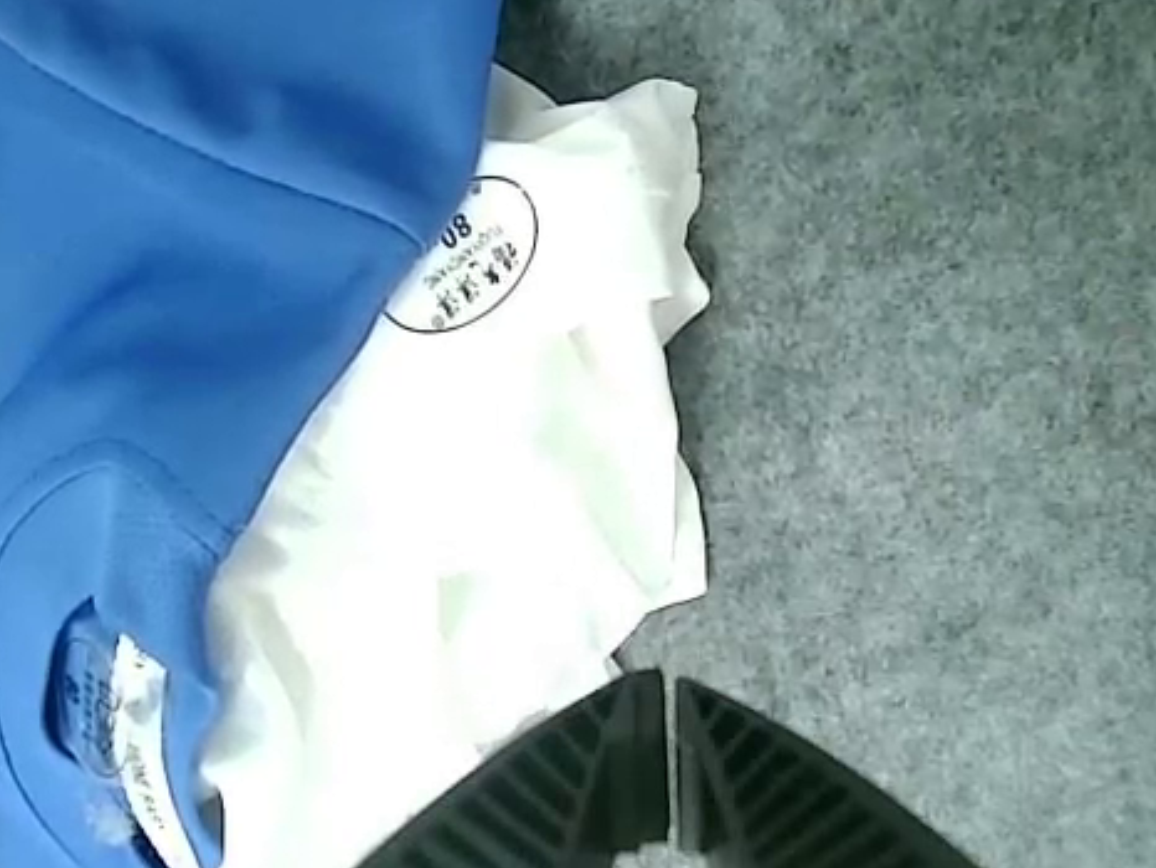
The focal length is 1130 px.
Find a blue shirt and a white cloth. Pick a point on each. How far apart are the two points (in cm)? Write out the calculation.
Blue shirt: pixel (214, 115), depth ≈ 18.4 cm
White cloth: pixel (477, 517), depth ≈ 20.0 cm
Gap in the image plane ≈ 7.6 cm
Depth gap = 20.0 − 18.4 = 1.6 cm
Straight-line distance = √(gap in the image plane² + depth gap²) = √(7.6² + 1.6²) = 7.8 cm
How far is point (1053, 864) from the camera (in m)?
0.249
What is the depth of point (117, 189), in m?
0.189
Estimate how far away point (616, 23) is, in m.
0.201
